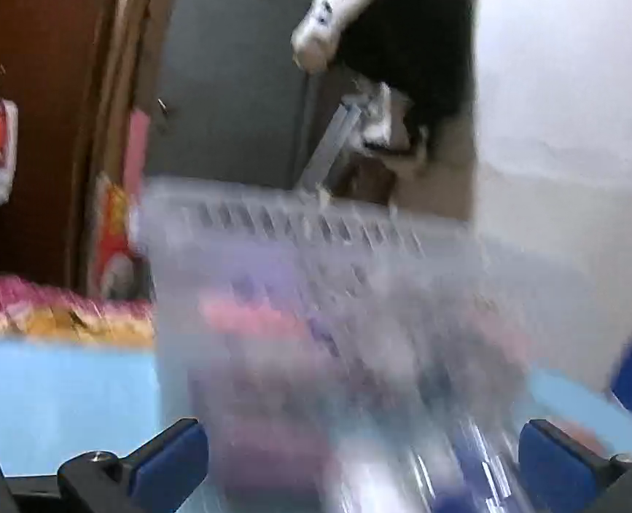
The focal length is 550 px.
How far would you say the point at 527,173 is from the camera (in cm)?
114.2

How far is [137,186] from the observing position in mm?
2545

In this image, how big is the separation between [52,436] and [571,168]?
104.2cm

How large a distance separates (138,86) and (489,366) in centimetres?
262.3

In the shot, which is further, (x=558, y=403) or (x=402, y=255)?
(x=558, y=403)

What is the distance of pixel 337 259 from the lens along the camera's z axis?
24.9 cm

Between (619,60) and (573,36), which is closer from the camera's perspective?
(619,60)

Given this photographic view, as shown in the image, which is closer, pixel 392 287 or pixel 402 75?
pixel 392 287

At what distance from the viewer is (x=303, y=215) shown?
0.427m

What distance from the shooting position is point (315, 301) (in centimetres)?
26.0

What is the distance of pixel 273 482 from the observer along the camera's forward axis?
0.793 feet

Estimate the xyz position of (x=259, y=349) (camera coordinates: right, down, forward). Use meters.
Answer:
(-0.028, 0.045, 0.264)

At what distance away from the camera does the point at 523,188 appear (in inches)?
45.27

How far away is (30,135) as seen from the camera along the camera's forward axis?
2.024 m

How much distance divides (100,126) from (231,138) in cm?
65.5

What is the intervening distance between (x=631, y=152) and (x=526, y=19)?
49.1 cm

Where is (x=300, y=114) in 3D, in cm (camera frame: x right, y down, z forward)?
(-8.7, -74.1, 277.7)
